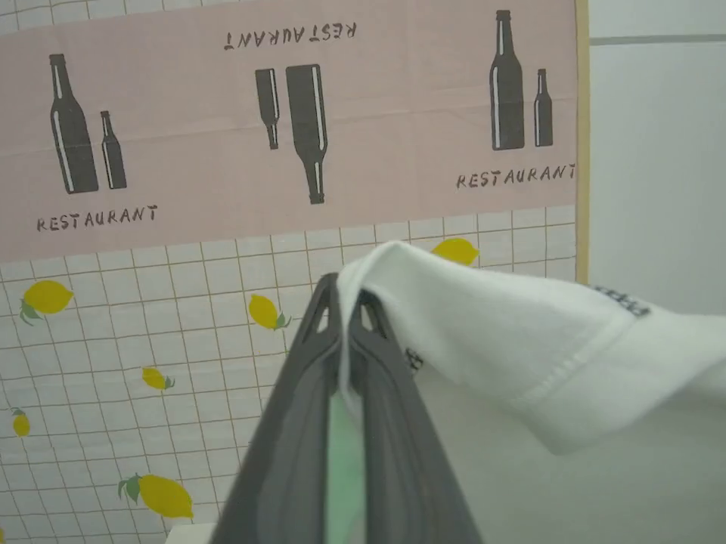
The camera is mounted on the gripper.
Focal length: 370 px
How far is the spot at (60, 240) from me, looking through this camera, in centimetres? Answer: Looks like 49.1 cm.
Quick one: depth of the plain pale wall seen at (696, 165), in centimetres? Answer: Looks like 75.8 cm.
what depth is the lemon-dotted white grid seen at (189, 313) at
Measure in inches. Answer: 21.1 in from the camera.
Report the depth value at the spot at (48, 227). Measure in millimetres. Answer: Looks like 485 mm.
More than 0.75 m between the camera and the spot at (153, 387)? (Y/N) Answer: N
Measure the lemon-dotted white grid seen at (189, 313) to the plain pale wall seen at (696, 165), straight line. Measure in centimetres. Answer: Approximately 97.7 cm.
